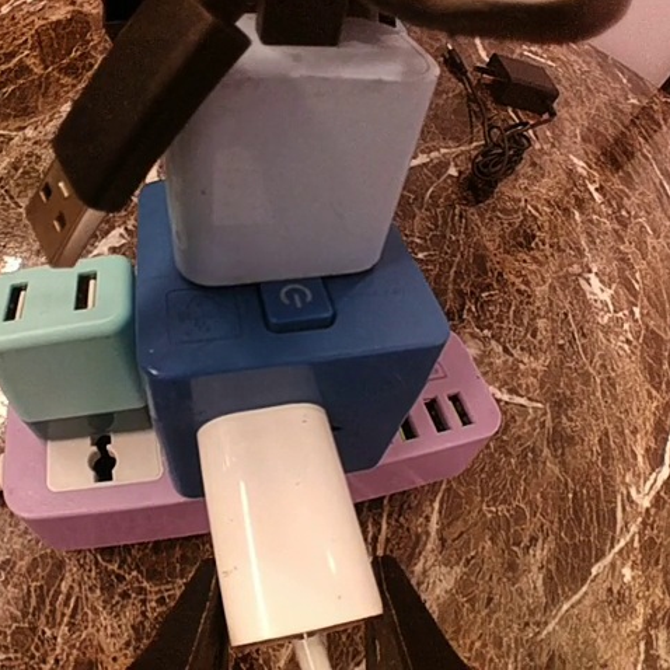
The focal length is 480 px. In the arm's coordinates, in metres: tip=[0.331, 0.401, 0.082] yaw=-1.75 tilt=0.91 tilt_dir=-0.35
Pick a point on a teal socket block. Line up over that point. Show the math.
Teal socket block: pixel (53, 327)
Spot straight below the gripper: (299, 578)
Error right in the picture ≈ -0.057 m
Error up in the picture ≈ 0.049 m
Picture right, in the arm's axes = (cos(yaw), sin(yaw)) = (cos(-1.75), sin(-1.75)) = (-0.178, -0.984)
Picture up, in the arm's axes = (-sin(yaw), cos(yaw)) = (0.984, -0.178)
Move = error right · picture right + error up · picture up = -0.057 · (-0.178, -0.984) + 0.049 · (0.984, -0.178) = (0.058, 0.047) m
Goal = tip + move = (0.331, 0.401) + (0.058, 0.047) = (0.389, 0.448) m
Distance to move = √(0.058² + 0.047²) = 0.075 m
Lined up before moving (within 0.02 m)? 0.075 ≥ 0.02, so no
